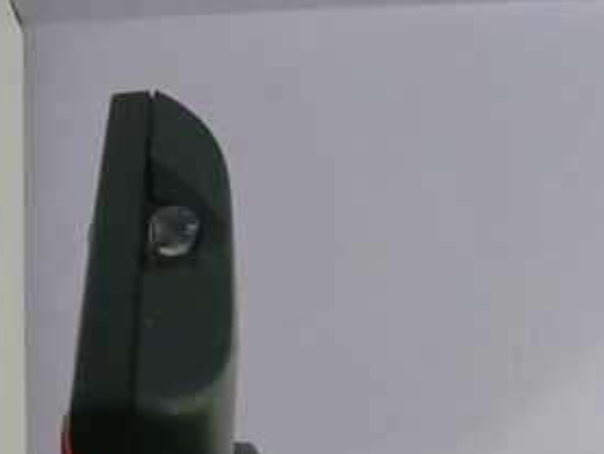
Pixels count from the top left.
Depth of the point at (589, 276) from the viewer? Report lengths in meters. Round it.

About 0.95 m.

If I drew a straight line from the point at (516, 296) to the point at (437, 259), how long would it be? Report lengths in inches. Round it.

About 4 in.

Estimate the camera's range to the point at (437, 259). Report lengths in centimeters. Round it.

About 94 cm.

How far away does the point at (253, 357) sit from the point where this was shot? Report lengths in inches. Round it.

About 35 in.

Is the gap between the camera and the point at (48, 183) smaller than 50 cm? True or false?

False.

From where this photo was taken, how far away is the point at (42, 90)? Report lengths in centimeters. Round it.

About 97 cm.

